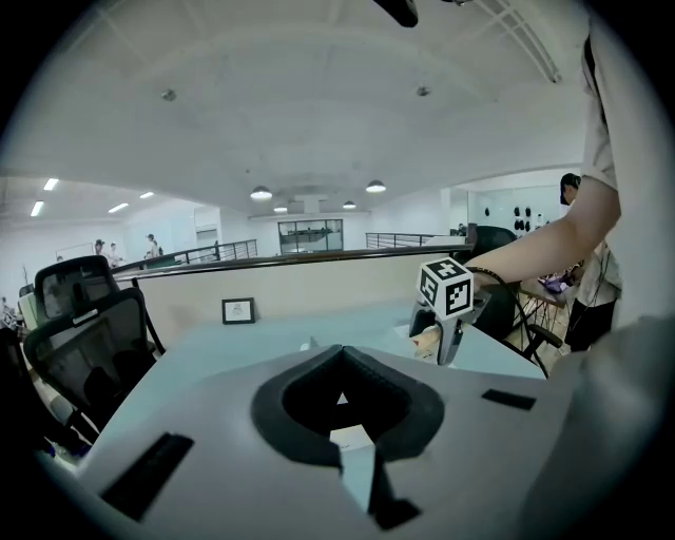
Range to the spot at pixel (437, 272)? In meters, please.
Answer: About 0.241 meters.
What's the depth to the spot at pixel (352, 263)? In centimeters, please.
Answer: Maybe 73.1 centimeters.
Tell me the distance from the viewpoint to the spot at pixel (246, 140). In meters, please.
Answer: I'd estimate 2.742 meters.
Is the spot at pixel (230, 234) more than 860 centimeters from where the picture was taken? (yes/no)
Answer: No.
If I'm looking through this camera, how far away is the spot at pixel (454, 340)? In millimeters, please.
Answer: Close to 240 millimeters.
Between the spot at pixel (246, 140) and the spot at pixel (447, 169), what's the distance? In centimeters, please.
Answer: It's about 496.4 centimeters.
